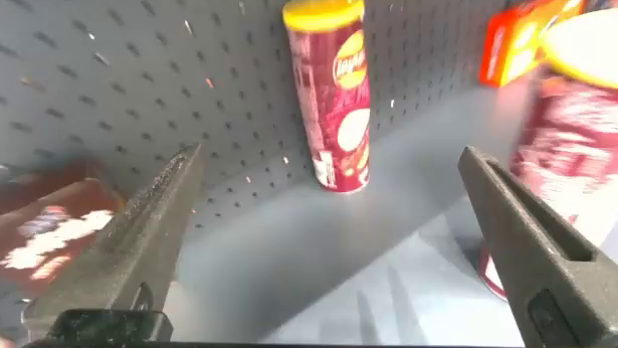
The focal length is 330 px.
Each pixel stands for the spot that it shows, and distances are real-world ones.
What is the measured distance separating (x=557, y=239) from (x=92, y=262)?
11.3 centimetres

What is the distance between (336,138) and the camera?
0.361 meters

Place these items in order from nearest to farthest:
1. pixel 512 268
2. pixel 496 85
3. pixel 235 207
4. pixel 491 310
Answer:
pixel 512 268
pixel 491 310
pixel 235 207
pixel 496 85

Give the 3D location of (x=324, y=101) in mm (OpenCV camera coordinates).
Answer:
(15, -73, 331)

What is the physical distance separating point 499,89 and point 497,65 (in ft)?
0.128

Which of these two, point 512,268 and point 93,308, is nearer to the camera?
point 93,308

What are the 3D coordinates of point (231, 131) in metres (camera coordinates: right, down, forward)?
(-0.083, -0.046, 0.354)

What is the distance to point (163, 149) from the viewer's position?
320 millimetres

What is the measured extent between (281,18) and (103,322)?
0.318 meters

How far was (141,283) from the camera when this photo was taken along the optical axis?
0.077 meters

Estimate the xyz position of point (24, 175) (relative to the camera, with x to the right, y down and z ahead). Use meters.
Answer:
(-0.229, 0.001, 0.261)

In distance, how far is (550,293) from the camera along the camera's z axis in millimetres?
77

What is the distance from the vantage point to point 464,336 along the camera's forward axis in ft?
0.901

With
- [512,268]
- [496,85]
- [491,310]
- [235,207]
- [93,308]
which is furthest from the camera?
[496,85]

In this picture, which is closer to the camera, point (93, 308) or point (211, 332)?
point (93, 308)

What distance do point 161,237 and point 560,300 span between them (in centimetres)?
9.7

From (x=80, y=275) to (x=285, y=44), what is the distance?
0.313m

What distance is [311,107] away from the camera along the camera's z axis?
0.343m

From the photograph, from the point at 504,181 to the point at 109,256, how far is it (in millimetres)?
112

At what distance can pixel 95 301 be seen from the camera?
65 mm

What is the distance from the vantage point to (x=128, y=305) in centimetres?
7.1

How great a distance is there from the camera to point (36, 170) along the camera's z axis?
10.45 inches

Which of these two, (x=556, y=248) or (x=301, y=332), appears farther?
(x=301, y=332)
